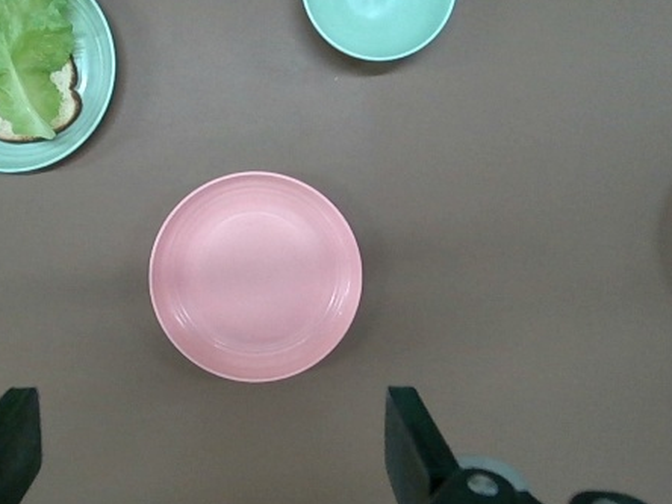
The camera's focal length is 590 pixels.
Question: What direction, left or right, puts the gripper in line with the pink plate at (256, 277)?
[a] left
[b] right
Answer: [b] right

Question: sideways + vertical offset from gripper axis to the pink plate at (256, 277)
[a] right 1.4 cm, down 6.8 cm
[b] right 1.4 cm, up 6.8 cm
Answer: [a] right 1.4 cm, down 6.8 cm

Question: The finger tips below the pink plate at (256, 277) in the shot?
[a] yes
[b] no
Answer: [a] yes

